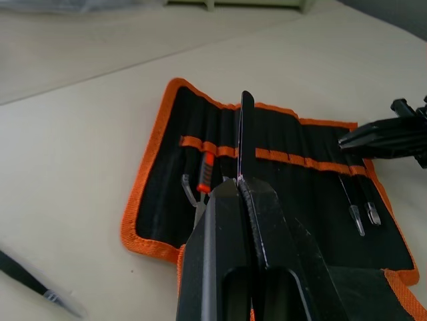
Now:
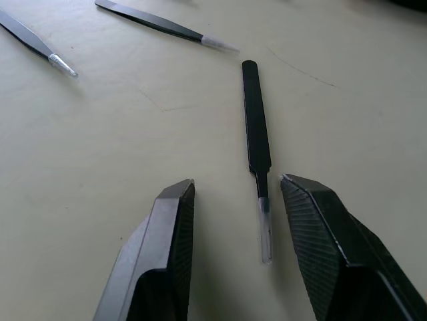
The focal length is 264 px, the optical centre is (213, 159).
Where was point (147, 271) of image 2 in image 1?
on the gripper
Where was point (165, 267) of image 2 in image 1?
on the gripper
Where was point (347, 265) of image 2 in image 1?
on the gripper
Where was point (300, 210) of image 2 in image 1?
on the gripper
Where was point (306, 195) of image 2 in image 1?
on the gripper
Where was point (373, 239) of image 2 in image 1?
on the gripper
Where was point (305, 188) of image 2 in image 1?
on the gripper
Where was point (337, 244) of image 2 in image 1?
on the gripper
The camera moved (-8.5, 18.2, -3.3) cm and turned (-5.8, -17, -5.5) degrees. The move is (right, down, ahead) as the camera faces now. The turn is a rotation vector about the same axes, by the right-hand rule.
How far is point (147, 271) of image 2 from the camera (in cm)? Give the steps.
In image 1: it moves with the camera, so can't triangulate
Depth by eye ≈ 5.9 cm
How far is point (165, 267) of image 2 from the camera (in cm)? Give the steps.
In image 1: it moves with the camera, so can't triangulate
Depth by eye ≈ 5.8 cm
